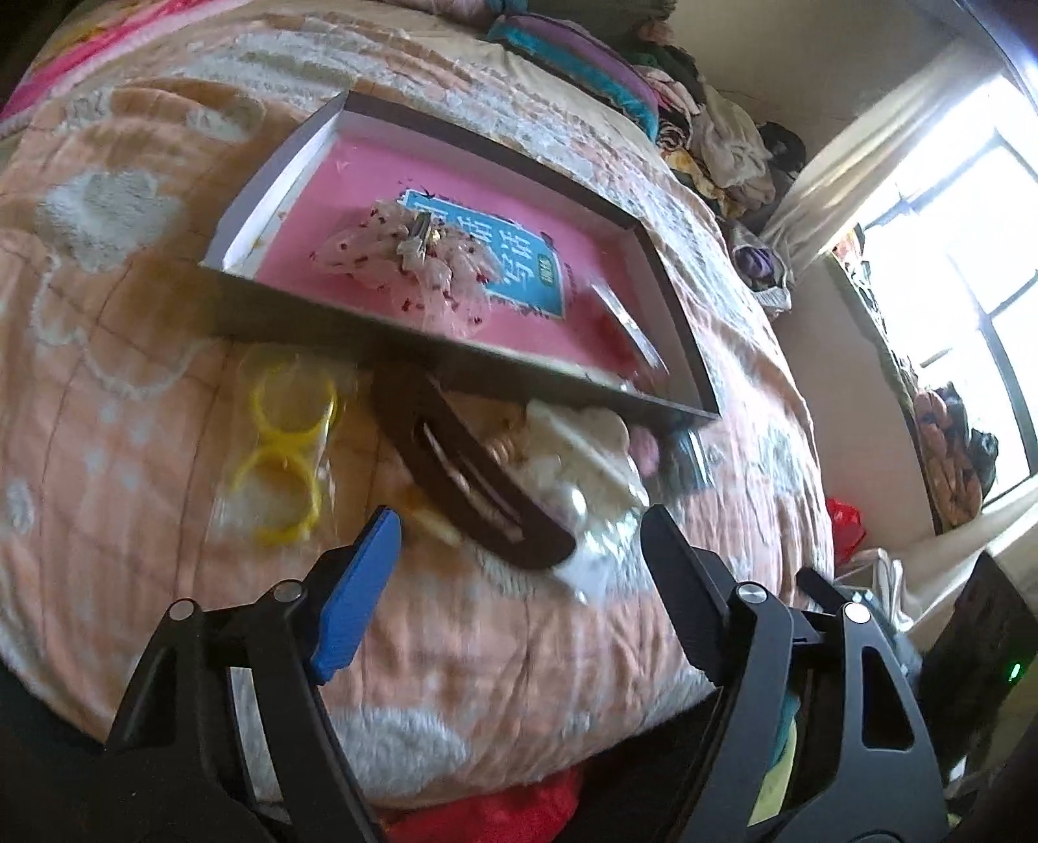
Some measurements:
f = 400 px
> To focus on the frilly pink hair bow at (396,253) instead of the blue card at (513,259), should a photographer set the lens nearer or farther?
nearer
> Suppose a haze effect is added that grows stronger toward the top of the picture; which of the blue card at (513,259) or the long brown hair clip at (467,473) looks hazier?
the blue card
